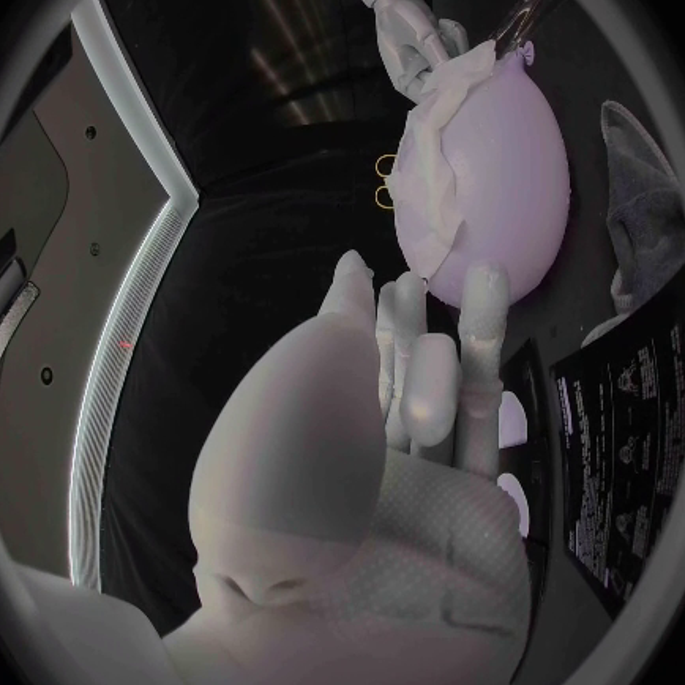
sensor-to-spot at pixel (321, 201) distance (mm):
888
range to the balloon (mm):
92
